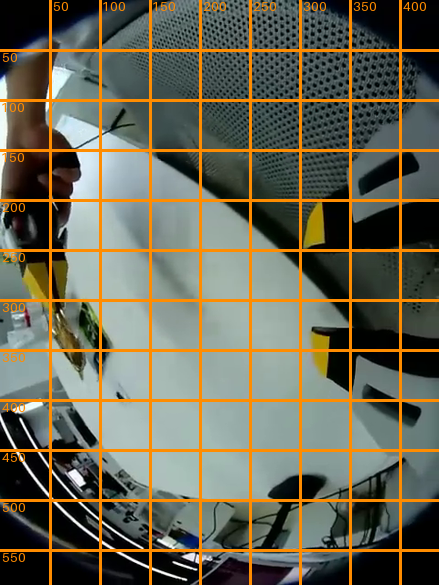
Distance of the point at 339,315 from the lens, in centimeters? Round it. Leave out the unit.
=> 13
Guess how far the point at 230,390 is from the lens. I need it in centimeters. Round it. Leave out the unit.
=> 18
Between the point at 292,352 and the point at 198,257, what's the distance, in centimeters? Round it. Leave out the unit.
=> 12
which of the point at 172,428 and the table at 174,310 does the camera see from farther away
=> point at 172,428
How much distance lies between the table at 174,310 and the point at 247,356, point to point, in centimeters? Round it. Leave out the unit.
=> 9
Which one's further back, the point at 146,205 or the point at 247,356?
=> point at 146,205
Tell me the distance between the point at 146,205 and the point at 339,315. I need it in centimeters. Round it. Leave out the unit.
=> 22
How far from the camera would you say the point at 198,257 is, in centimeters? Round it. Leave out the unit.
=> 18
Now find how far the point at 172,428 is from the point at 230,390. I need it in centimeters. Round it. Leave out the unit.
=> 16
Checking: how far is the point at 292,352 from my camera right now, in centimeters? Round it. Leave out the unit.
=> 15
